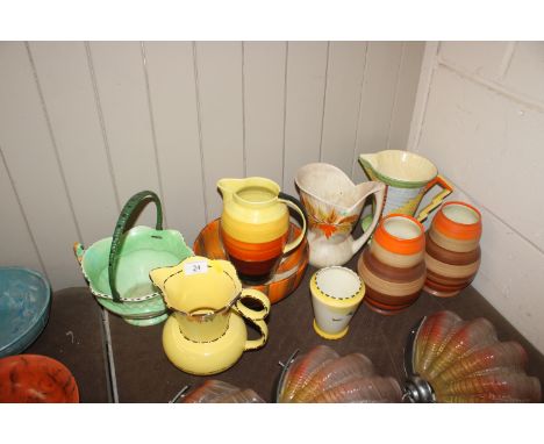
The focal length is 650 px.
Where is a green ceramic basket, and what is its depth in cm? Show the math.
Location: (131, 264)
Endpoints: (120, 315), (150, 191)
Apparent size = √((150 - 120)² + (315 - 191)²) = 128 px
Physical size ≈ 23.5 cm
Depth = focal length · physical size / apparent size = 650 · 23.5 / 128 = 119.3 cm
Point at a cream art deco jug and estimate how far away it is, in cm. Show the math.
Location: (208, 315)
Endpoints: (187, 258), (227, 367)
Apparent size = √((227 - 187)² + (367 - 258)²) = 116 px
Physical size ≈ 18.8 cm
Depth = focal length · physical size / apparent size = 650 · 18.8 / 116 = 105.3 cm
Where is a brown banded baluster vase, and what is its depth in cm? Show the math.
Location: (394, 264)
Endpoints: (385, 314), (402, 214)
Apparent size = √((402 - 385)² + (314 - 214)²) = 101 px
Physical size ≈ 17.8 cm
Depth = focal length · physical size / apparent size = 650 · 17.8 / 101 = 114.6 cm
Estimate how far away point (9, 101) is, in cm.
108.3
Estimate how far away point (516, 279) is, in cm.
118.6
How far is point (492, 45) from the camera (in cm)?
114.4
